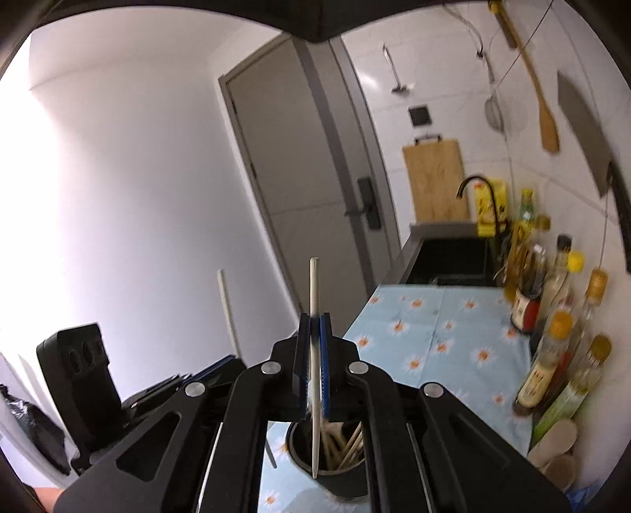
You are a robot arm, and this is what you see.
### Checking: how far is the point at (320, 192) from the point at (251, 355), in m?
Approximately 1.243m.

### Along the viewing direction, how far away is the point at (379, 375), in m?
Approximately 0.073m.

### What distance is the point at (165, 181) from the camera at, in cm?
Approximately 116.0cm.

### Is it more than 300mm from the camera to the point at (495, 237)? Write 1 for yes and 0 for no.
1

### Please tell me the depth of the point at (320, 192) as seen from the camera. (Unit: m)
Approximately 1.344m.

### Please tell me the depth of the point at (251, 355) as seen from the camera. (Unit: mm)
Approximately 1666mm.

